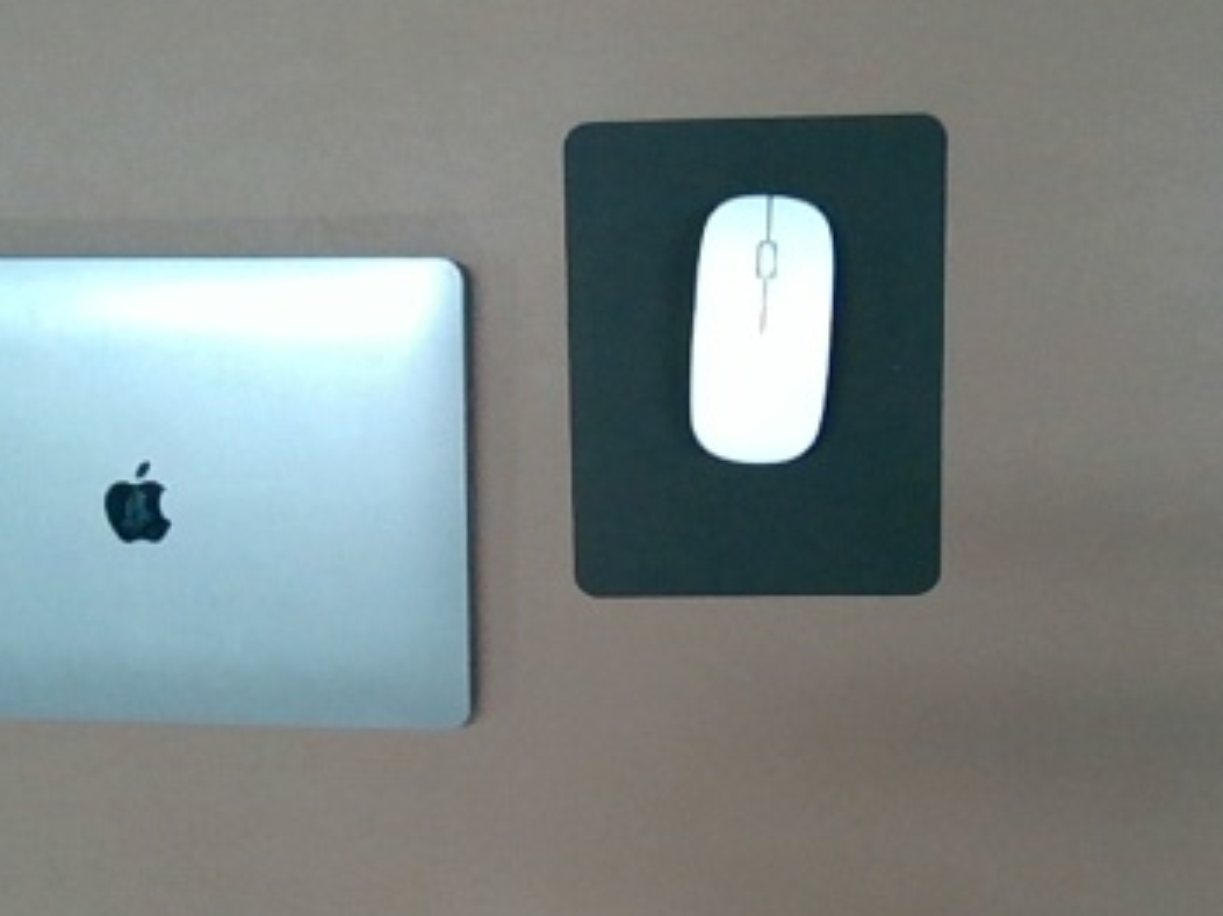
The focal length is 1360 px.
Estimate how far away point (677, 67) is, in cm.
57.6
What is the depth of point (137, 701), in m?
0.63
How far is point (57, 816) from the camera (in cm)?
64.4
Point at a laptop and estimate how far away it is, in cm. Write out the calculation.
Pixel: (127, 489)
Edges: (132, 259), (132, 719)
Apparent span = 719 − 259 = 460 px
Real span ≈ 21.0 cm
Depth = focal length × real span / apparent span = 1360 × 21.0 / 460 = 62.1 cm
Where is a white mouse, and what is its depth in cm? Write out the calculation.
Pixel: (761, 332)
Edges: (753, 463), (770, 195)
Apparent span = √((770 − 753)² + (463 − 195)²) = 269 px
Real span ≈ 11.3 cm
Depth = focal length × real span / apparent span = 1360 × 11.3 / 269 = 57.1 cm
